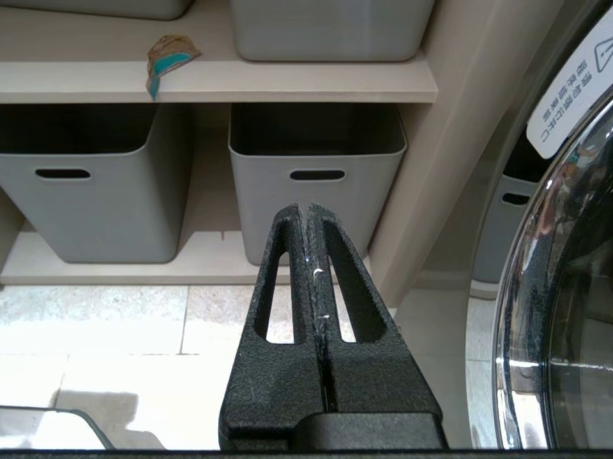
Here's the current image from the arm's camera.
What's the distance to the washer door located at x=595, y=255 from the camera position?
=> approx. 29.6 cm
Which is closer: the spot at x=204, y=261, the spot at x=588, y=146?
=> the spot at x=588, y=146
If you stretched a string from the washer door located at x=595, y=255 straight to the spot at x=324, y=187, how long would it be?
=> approx. 38.7 cm
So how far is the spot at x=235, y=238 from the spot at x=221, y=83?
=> approx. 41.5 cm
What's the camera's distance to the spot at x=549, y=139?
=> approx. 30.5 cm
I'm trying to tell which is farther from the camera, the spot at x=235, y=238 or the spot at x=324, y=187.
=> the spot at x=235, y=238
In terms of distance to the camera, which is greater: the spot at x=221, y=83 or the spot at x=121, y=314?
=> the spot at x=121, y=314
